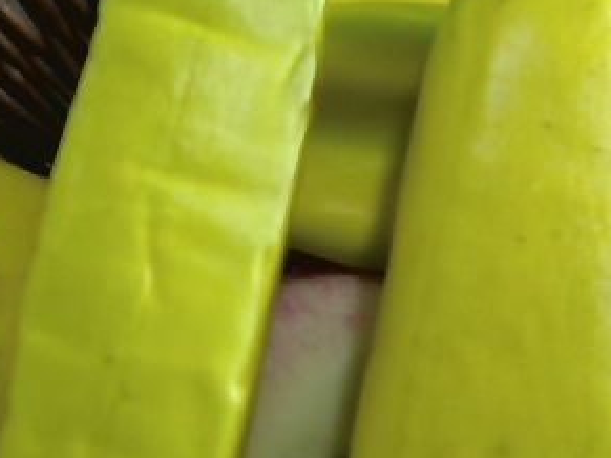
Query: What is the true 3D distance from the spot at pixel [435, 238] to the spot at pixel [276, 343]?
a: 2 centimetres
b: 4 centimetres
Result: b
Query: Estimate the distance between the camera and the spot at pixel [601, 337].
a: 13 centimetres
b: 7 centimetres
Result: a
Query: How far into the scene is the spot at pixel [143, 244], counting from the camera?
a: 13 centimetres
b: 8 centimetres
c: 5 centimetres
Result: a
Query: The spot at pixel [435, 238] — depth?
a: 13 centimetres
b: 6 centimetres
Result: a
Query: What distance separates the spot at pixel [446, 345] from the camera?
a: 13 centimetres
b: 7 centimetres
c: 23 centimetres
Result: a
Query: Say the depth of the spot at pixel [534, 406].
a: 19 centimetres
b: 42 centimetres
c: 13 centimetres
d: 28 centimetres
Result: c
